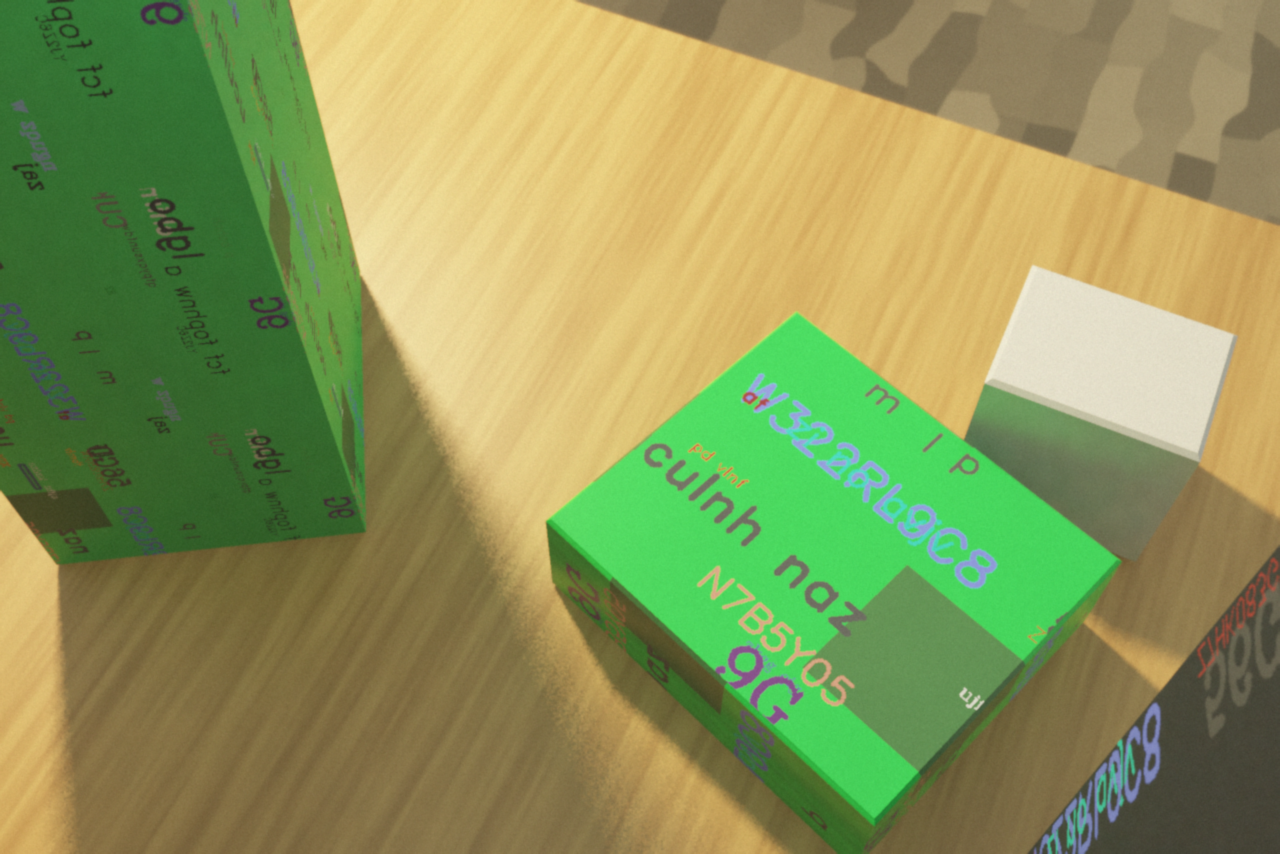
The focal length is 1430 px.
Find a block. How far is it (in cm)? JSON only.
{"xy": [1100, 406], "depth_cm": 26.4}
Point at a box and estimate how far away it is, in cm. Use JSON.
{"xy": [826, 579], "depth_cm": 26.0}
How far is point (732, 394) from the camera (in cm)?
28.2
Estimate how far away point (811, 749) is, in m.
0.243
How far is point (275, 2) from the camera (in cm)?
24.7
